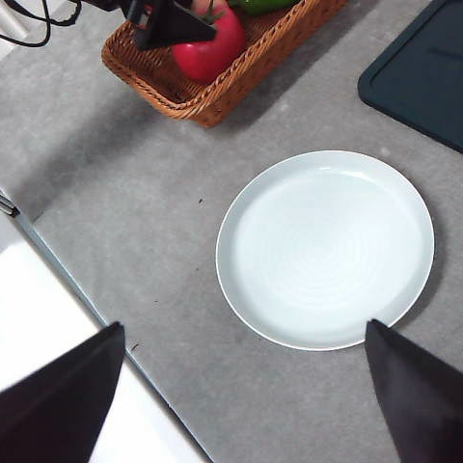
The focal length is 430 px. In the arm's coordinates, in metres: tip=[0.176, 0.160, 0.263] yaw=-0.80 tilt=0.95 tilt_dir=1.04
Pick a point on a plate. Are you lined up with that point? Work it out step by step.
Plate: pixel (326, 241)
Going straight down, the gripper lands at: (358, 430)
Gap right in the image ~ -0.006 m
Gap up in the image ~ 0.151 m
Image right, in the arm's axes = (cos(yaw), sin(yaw)) = (cos(-0.80), sin(-0.80)) = (0.697, -0.717)
Image up, in the arm's axes = (-sin(yaw), cos(yaw)) = (0.717, 0.697)
Move = gap right * image right + gap up * image up = -0.006 * (0.697, -0.717) + 0.151 * (0.717, 0.697) = (0.104, 0.110) m
New position = tip + move = (0.176, 0.160) + (0.104, 0.110) = (0.280, 0.270) m
Distance to move = sqrt(0.104**2 + 0.110**2) = 0.151 m
Lined up (within 0.02 m)? 0.151 >= 0.02, so no
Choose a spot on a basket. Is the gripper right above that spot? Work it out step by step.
Basket: pixel (274, 34)
Going straight down, the gripper lands at: (358, 430)
Gap right in the image ~ -0.028 m
Gap up in the image ~ 0.352 m
Image right, in the arm's axes = (cos(yaw), sin(yaw)) = (cos(-0.80), sin(-0.80)) = (0.697, -0.717)
Image up, in the arm's axes = (-sin(yaw), cos(yaw)) = (0.717, 0.697)
Move = gap right * image right + gap up * image up = -0.028 * (0.697, -0.717) + 0.352 * (0.717, 0.697) = (0.233, 0.265) m
New position = tip + move = (0.176, 0.160) + (0.233, 0.265) = (0.409, 0.425) m
Distance to move = sqrt(0.233**2 + 0.265**2) = 0.353 m
Lined up (within 0.02 m)? 0.353 >= 0.02, so no
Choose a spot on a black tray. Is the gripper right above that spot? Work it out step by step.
Black tray: pixel (461, 76)
Going straight down, the gripper lands at: (358, 430)
Gap right in the image ~ 0.135 m
Gap up in the image ~ 0.298 m
Image right, in the arm's axes = (cos(yaw), sin(yaw)) = (cos(-0.80), sin(-0.80)) = (0.697, -0.717)
Image up, in the arm's axes = (-sin(yaw), cos(yaw)) = (0.717, 0.697)
Move = gap right * image right + gap up * image up = 0.135 * (0.697, -0.717) + 0.298 * (0.717, 0.697) = (0.308, 0.111) m
New position = tip + move = (0.176, 0.160) + (0.308, 0.111) = (0.484, 0.271) m
Distance to move = sqrt(0.308**2 + 0.111**2) = 0.327 m
Lined up (within 0.02 m)? 0.327 >= 0.02, so no
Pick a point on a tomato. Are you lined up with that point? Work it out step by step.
Tomato: pixel (202, 60)
Going straight down, the gripper lands at: (358, 430)
Gap right in the image ~ -0.114 m
Gap up in the image ~ 0.364 m
Image right, in the arm's axes = (cos(yaw), sin(yaw)) = (cos(-0.80), sin(-0.80)) = (0.697, -0.717)
Image up, in the arm's axes = (-sin(yaw), cos(yaw)) = (0.717, 0.697)
Move = gap right * image right + gap up * image up = -0.114 * (0.697, -0.717) + 0.364 * (0.717, 0.697) = (0.182, 0.335) m
New position = tip + move = (0.176, 0.160) + (0.182, 0.335) = (0.358, 0.495) m
Distance to move = sqrt(0.182**2 + 0.335**2) = 0.381 m
Lined up (within 0.02 m)? 0.381 >= 0.02, so no
